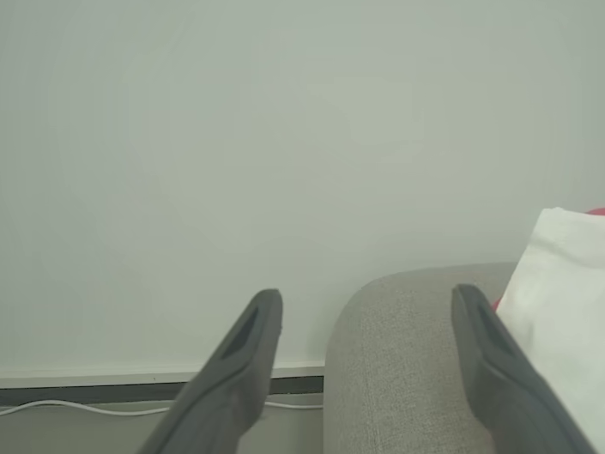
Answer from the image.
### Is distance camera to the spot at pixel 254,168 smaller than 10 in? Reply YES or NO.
NO.

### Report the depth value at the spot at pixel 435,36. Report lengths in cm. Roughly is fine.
50 cm.

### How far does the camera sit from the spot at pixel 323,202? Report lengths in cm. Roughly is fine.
60 cm.

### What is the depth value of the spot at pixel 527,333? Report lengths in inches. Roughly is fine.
8 in.

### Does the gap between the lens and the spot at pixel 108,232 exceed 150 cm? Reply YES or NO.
NO.

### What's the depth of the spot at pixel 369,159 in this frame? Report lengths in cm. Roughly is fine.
57 cm.

